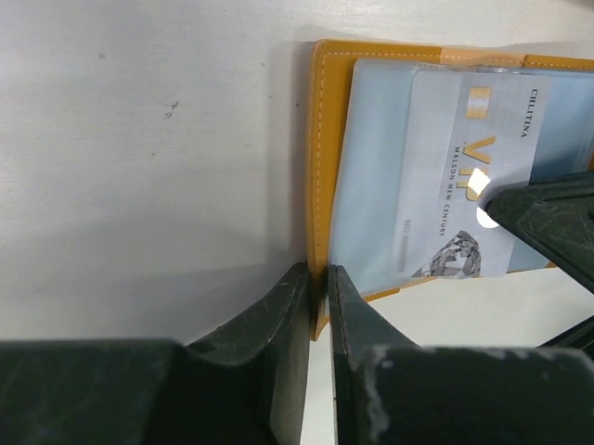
> Is the spot at pixel (410, 270) in front of the spot at pixel (370, 65), as seen from the camera? (Y/N)
N.
> Could you figure out which of the spot at pixel (298, 194) and the spot at pixel (170, 169) is farther away?
Seen from the camera, of the spot at pixel (298, 194) and the spot at pixel (170, 169) the further one is the spot at pixel (298, 194).
> Say how far the spot at pixel (410, 270) is from the spot at pixel (170, 169). Answer in cm.
The estimated distance from the spot at pixel (170, 169) to the spot at pixel (410, 270) is 10.5 centimetres.
> depth of the spot at pixel (20, 224)
Answer in cm.
The camera is separated from the spot at pixel (20, 224) by 10.4 centimetres.
> Please estimate how far the spot at pixel (58, 227) lies from the spot at pixel (241, 148). Answer in cm.
The estimated distance from the spot at pixel (241, 148) to the spot at pixel (58, 227) is 5.2 centimetres.
> Estimate depth: the spot at pixel (241, 148). Answer in cm.
From where the picture was taken, the spot at pixel (241, 148) is about 12.2 centimetres away.
> Distance, the spot at pixel (298, 194) to the spot at pixel (370, 65) (cm)?
The spot at pixel (298, 194) and the spot at pixel (370, 65) are 4.7 centimetres apart.
